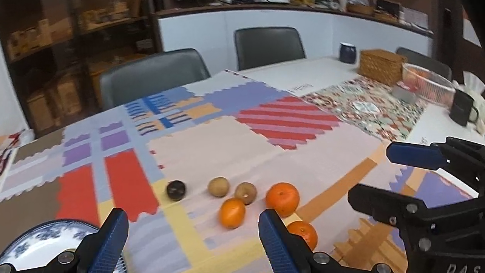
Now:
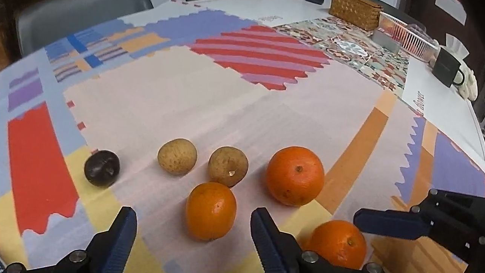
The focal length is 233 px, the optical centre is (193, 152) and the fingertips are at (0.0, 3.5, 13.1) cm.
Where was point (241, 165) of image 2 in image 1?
[252, 192]
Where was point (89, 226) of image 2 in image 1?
[165, 220]
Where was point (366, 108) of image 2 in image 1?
[359, 159]
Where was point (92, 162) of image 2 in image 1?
[171, 185]
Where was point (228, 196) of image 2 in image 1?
[241, 205]
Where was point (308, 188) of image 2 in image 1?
[286, 204]
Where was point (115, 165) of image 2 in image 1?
[183, 189]
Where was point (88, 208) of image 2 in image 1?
[165, 211]
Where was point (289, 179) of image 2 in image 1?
[274, 199]
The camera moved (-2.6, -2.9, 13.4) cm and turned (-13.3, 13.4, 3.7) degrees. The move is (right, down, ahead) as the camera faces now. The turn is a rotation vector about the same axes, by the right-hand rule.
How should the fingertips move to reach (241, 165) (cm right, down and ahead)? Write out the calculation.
Same point in image 1: (252, 192)
Lens distortion: small
Without the rotation = (252, 192) rotated by (13.3, -13.4, -3.7) degrees = (196, 135)
Parallax in x = 196 - 241 = -45 px
Pixels from centre = 196 - 193 = 3 px
Depth = (focal length * move right - pixels from centre * move ahead) / parallax = (233 * (-2.6) - 3 * 13.4) / (-45) = (-605.8 - 40.2) / (-45) = -646 / (-45) = 14.4 cm
Right of the camera = (x - centre x) * depth / focal length = (241 - 193) * 14.4 / 233 = 3.0 cm
Down from the camera = (y - centre y) * depth / focal length = (165 - 152) * 14.4 / 233 = 0.8 cm
From the fingertips = (right, down, depth) - fingertips = (3.0, 0.8, 14.4) - (0.0, 3.5, 13.1) = (3.0, -2.7, 1.3) cm
Between the fingers? no
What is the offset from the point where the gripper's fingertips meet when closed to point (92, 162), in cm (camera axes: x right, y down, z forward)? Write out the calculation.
Same point in image 1: (171, 185)
Lens distortion: small
Without the rotation = (171, 185) rotated by (13.3, -13.4, -3.7) degrees = (114, 134)
Parallax in y = 134 - 162 = -28 px
Pixels from centre = 134 - 152 = -18 px
Depth = (focal length * move down - pixels from centre * move ahead) / parallax = (233 * (-2.9) - (-18) * 13.4) / (-28) = (-675.7 - (-241.2)) / (-28) = -434.5 / (-28) = 15.5 cm
Right of the camera ~ -7.2 cm
Down from the camera ~ 0.7 cm
From the fingertips = (right, down, depth) - fingertips = (-7.2, 0.7, 15.5) - (0.0, 3.5, 13.1) = (-7.2, -2.8, 2.4) cm
Between the fingers? no
